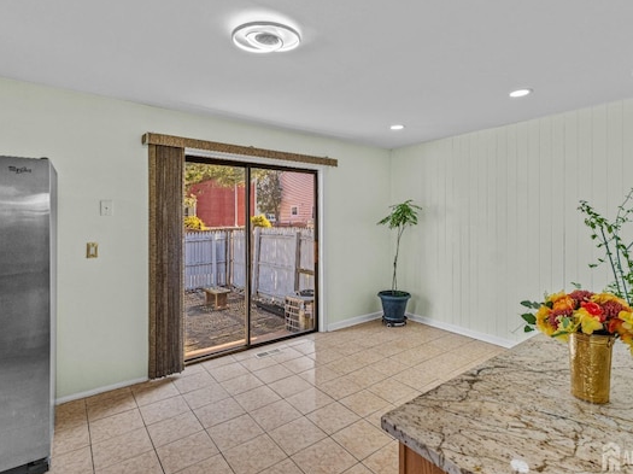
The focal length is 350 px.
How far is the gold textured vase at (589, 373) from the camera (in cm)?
117.4
